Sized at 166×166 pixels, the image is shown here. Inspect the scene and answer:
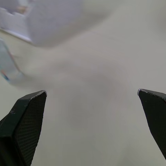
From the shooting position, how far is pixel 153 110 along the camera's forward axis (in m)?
0.084

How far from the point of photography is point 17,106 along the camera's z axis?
0.223 feet

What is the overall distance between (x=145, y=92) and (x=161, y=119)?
0.078ft

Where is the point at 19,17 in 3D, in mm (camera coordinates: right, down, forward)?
(-130, -135, 273)

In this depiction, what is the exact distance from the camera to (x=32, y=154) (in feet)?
0.232

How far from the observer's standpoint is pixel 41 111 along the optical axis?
0.090 metres

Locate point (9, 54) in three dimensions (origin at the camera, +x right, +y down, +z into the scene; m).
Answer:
(-0.116, -0.045, 0.210)

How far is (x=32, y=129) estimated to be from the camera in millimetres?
72

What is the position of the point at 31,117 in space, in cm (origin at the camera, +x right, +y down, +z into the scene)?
(-2.7, 1.8, 7.1)

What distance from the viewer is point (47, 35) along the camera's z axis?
1.105 ft

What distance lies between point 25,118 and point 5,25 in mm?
356

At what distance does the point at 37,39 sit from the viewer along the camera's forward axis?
31.9 cm

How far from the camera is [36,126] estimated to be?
79 mm

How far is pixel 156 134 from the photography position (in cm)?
8.0

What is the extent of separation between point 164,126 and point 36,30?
30.9cm

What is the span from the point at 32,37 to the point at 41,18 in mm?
47

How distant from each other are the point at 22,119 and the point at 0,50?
0.578 ft

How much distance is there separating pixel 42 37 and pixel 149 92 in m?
0.300
